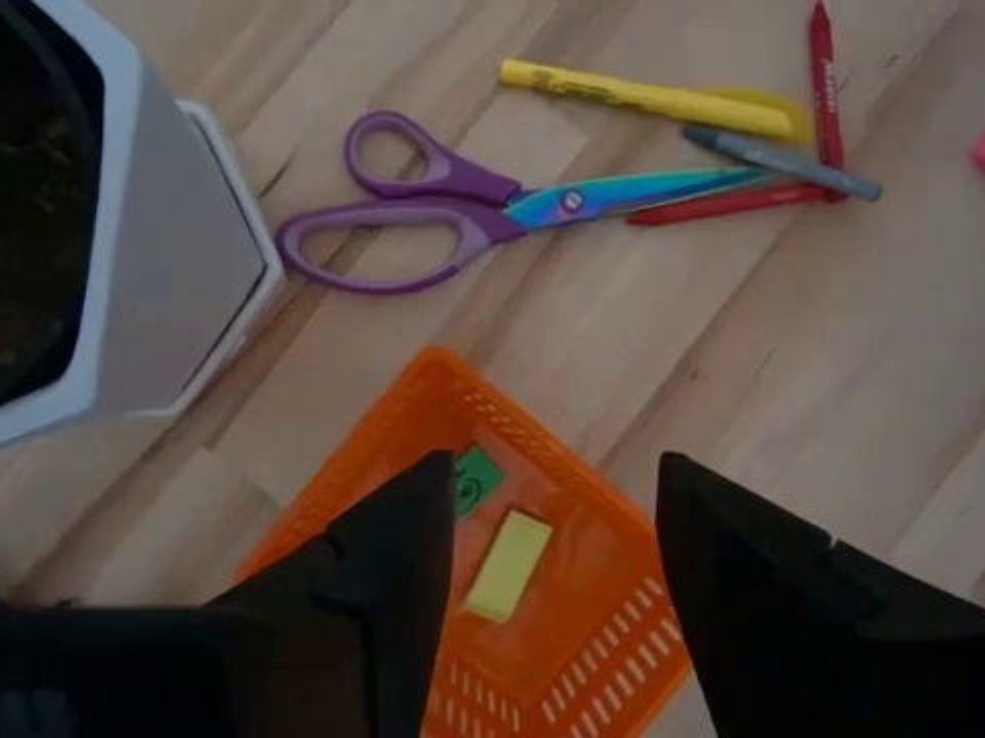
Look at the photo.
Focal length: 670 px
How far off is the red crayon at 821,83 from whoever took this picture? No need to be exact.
That's 12 in.
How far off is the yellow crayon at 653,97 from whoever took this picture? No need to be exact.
That's 11 in.
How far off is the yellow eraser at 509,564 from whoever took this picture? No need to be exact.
That's 11 in.
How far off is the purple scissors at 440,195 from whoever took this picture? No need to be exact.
That's 11 in.
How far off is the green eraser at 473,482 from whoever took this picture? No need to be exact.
That's 11 in.
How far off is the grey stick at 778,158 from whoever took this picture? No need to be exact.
That's 11 in.
